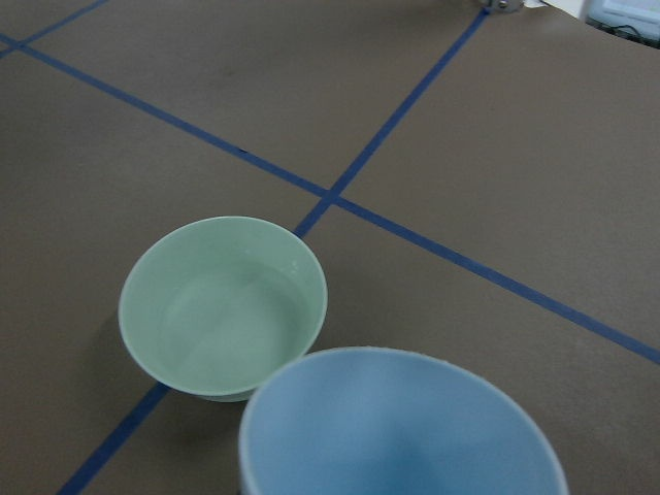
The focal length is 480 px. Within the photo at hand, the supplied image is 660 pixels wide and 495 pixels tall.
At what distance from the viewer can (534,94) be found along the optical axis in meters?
0.481

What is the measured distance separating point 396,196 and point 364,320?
0.119m

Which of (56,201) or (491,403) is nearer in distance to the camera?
(491,403)

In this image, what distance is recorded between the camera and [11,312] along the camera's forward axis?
1.059ft

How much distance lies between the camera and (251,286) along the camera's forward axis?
332 millimetres

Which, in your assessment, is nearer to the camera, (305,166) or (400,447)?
(400,447)

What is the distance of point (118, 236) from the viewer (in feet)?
1.193

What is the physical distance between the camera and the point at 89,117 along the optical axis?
448mm

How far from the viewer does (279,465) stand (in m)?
0.158

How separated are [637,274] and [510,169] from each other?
0.424 ft

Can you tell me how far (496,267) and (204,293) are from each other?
21.2cm

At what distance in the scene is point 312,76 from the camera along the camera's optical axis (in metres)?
0.491

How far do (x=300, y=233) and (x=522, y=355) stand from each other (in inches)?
7.04

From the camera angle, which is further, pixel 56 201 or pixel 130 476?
pixel 56 201

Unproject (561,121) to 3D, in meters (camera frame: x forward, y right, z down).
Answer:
(0.456, 0.222, -0.120)

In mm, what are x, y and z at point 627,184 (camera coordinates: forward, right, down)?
(407, 255, -53)

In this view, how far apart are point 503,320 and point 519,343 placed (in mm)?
19

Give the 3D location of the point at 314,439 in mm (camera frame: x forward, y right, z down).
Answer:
(168, -6, 69)

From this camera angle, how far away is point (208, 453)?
27.0cm

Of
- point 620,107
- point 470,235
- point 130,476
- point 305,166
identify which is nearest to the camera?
point 130,476

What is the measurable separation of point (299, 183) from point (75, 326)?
19.8cm

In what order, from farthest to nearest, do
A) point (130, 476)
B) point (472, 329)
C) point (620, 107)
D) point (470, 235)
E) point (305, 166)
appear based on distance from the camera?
point (620, 107)
point (305, 166)
point (470, 235)
point (472, 329)
point (130, 476)

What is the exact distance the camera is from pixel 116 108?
1.497 ft
